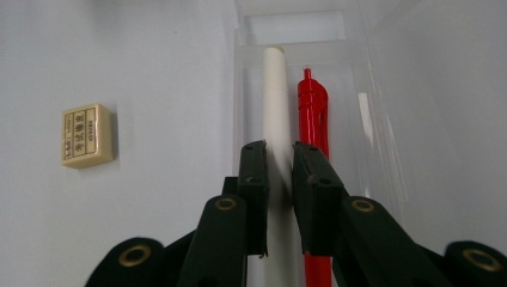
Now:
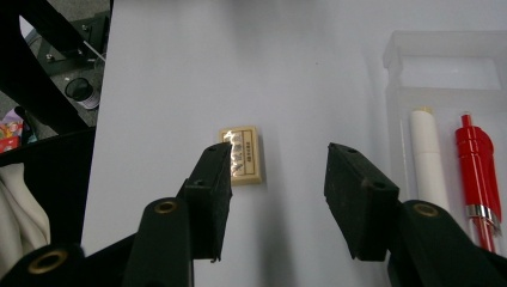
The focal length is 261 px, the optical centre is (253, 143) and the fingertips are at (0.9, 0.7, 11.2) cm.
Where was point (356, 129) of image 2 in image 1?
[210, 94]
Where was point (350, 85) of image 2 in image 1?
[207, 50]
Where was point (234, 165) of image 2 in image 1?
[75, 146]
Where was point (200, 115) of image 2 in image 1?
[53, 99]
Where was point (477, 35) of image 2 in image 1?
out of view
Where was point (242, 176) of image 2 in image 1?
[81, 156]
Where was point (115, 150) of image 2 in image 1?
out of view
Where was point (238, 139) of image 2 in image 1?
[81, 119]
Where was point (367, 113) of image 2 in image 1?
[222, 76]
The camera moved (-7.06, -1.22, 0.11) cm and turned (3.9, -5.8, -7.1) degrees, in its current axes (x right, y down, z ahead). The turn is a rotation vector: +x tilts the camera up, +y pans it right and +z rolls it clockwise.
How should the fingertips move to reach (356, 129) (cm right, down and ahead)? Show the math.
In image 1: (210, 94)
Lens distortion: small
Without the rotation = (210, 94) rotated by (-3.9, 5.8, 7.1) degrees = (242, 109)
Disparity in x = 242 - 356 = -114 px
Pixels from centre = 242 - 253 = -11 px
Depth = (focal length * move right - pixels from centre * move ahead) / disparity = (261 * (-7.06) - (-11) * 0.11) / (-114) = (-1842.66 - (-1.21)) / (-114) = -1841.45 / (-114) = 16.2 cm
Right of the camera = (x - centre x) * depth / focal length = (356 - 253) * 16.2 / 261 = 6.4 cm
Down from the camera = (y - centre y) * depth / focal length = (129 - 143) * 16.2 / 261 = -0.9 cm
From the fingertips = (right, down, depth) - fingertips = (6.4, -0.9, 16.2) - (0.9, 0.7, 11.2) = (5.5, -1.6, 5.0) cm
Is that point where the fingertips would close? no
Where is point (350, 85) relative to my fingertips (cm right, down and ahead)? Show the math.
In image 1: (207, 50)
Lens distortion: small
Without the rotation = (207, 50) rotated by (-3.9, 5.8, 7.1) degrees = (245, 67)
Disparity in x = 245 - 350 = -105 px
Pixels from centre = 245 - 253 = -8 px
Depth = (focal length * move right - pixels from centre * move ahead) / disparity = (261 * (-7.06) - (-8) * 0.11) / (-105) = (-1842.66 - (-0.88)) / (-105) = -1841.78 / (-105) = 17.5 cm
Right of the camera = (x - centre x) * depth / focal length = (350 - 253) * 17.5 / 261 = 6.5 cm
Down from the camera = (y - centre y) * depth / focal length = (85 - 143) * 17.5 / 261 = -3.9 cm
From the fingertips = (right, down, depth) - fingertips = (6.5, -3.9, 17.5) - (0.9, 0.7, 11.2) = (5.6, -4.6, 6.3) cm
Is that point where the fingertips would close? no
